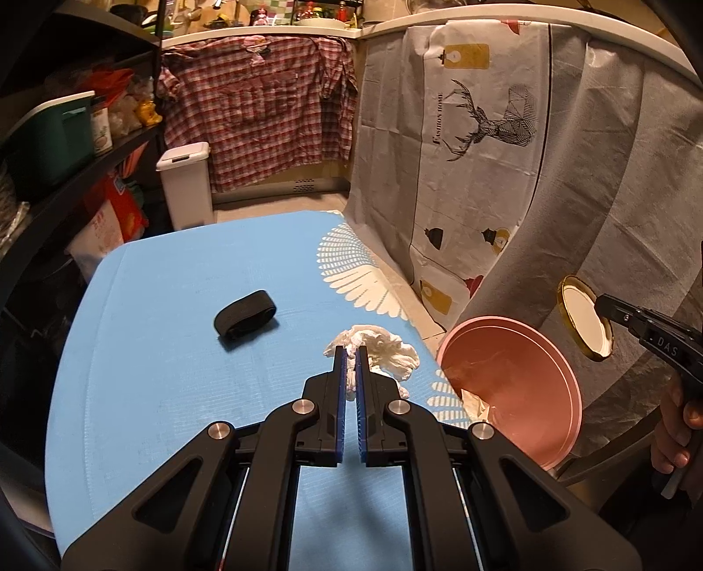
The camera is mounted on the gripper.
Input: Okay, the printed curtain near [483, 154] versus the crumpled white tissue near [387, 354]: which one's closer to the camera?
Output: The crumpled white tissue.
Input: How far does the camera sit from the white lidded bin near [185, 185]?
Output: 30.2 in.
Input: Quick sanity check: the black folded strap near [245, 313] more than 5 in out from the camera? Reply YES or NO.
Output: YES.
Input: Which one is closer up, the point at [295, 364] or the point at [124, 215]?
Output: The point at [295, 364].
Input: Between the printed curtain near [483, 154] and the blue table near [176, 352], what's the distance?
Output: 23.4 in.
